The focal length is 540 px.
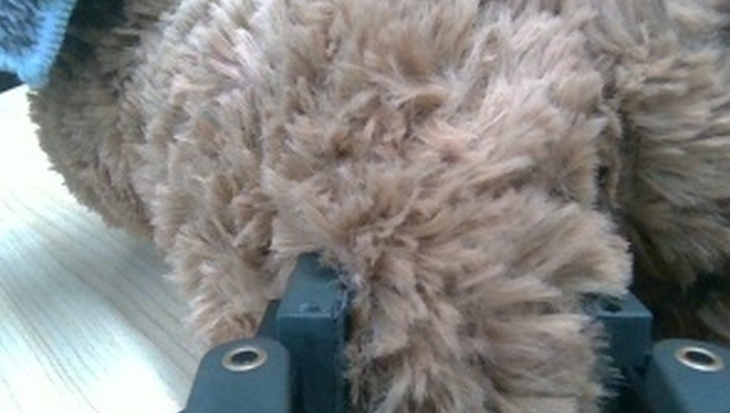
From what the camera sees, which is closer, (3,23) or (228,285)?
(228,285)

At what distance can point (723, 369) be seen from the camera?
0.212 feet

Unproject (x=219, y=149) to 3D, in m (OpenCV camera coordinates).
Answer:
(-0.028, -0.011, 0.105)

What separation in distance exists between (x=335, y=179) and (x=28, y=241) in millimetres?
238

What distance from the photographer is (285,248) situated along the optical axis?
9.2 centimetres

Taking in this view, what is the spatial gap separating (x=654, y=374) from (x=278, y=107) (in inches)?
2.80

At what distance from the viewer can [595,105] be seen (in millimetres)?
86

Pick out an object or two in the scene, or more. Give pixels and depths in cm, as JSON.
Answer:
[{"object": "toy", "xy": [463, 265], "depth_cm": 7.6}]

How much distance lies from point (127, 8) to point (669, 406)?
0.176 meters

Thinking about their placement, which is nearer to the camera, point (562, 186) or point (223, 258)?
point (562, 186)

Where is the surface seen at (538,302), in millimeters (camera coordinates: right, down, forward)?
(24, 14, 74)

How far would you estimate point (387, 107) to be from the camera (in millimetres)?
88

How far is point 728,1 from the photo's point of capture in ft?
0.279

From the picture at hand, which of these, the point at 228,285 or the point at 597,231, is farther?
the point at 228,285

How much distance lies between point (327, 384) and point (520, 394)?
0.027 metres

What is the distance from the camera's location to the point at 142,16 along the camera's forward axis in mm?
167

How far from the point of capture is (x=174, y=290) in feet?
0.698

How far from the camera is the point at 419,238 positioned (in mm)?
79
